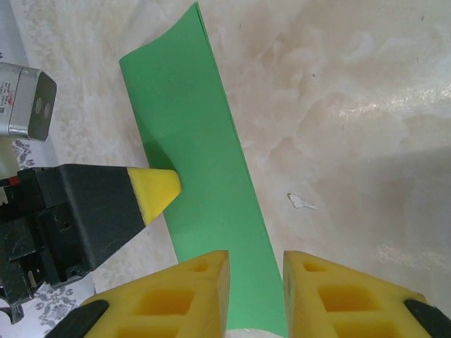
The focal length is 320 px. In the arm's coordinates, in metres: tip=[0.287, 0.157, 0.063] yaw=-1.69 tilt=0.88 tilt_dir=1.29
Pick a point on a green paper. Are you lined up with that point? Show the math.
Green paper: at (171, 76)
Going straight down, the gripper lands at: (360, 205)
Gap right in the image: about -0.136 m
Gap up in the image: about 0.038 m
Image right, in the arm's axes = (cos(yaw), sin(yaw)) = (cos(-1.69), sin(-1.69)) = (-0.119, -0.993)
Image up, in the arm's axes = (-sin(yaw), cos(yaw)) = (0.993, -0.119)
Move = gap right * image right + gap up * image up = -0.136 * (-0.119, -0.993) + 0.038 * (0.993, -0.119) = (0.054, 0.131) m
Target = tip + move = (0.287, 0.157) + (0.054, 0.131) = (0.341, 0.288) m
Distance to move = sqrt(0.054^2 + 0.131^2) = 0.142 m
Lined up (within 0.02 m)? 0.142 >= 0.02, so no
